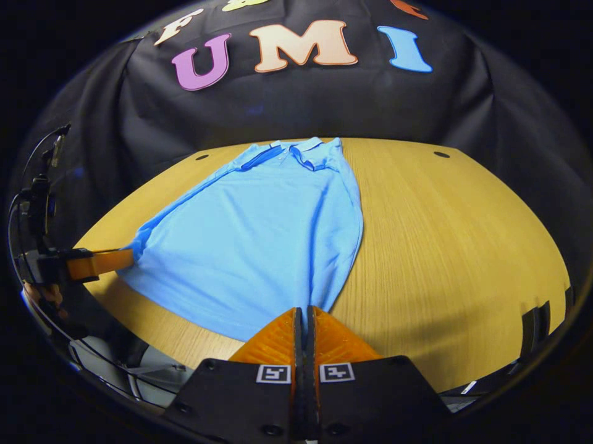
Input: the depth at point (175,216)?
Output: 32 centimeters
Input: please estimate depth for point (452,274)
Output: 16 centimeters
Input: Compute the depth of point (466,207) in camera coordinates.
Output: 24 centimeters
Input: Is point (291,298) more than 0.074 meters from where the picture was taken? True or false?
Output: true
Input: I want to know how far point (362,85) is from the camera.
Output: 49 centimeters
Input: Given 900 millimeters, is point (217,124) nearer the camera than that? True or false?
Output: true
